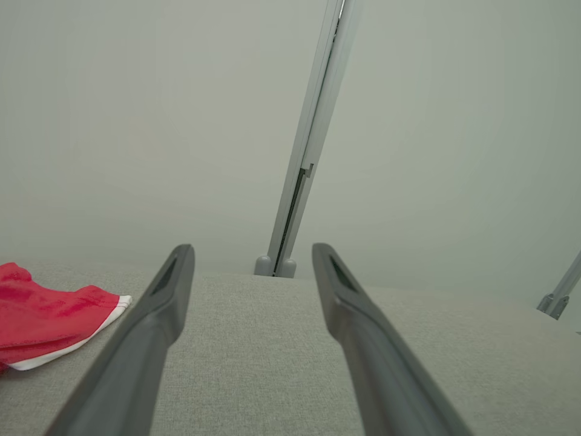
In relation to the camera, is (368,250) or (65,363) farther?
(368,250)

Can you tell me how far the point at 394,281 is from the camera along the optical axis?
903 millimetres

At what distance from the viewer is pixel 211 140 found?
646mm

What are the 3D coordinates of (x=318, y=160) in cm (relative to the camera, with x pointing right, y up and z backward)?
(6.5, 13.6, -71.8)

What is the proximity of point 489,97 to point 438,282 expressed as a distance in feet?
1.707

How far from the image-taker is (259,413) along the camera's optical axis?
23.4 cm

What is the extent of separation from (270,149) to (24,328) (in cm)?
56.0

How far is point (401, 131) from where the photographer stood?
73.6cm

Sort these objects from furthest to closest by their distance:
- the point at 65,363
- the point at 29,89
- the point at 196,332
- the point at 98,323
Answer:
1. the point at 29,89
2. the point at 196,332
3. the point at 98,323
4. the point at 65,363

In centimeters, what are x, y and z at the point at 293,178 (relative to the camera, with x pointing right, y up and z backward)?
(0.8, 9.5, -72.7)

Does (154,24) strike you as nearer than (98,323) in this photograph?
No

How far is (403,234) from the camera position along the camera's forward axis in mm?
847

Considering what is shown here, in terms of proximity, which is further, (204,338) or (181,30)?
(181,30)

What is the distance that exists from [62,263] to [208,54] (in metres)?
0.467

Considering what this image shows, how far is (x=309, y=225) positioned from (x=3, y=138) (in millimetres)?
697

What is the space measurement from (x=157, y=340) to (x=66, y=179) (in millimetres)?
703

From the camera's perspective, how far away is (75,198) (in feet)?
2.022

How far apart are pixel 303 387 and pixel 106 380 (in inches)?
9.96

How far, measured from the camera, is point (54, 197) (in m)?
0.604

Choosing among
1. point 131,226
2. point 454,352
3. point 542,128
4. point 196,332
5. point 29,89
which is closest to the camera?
point 196,332

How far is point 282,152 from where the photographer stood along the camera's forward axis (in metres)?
0.694

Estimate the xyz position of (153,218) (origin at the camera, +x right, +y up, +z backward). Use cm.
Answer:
(-32.4, -0.2, -67.7)

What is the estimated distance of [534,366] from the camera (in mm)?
410
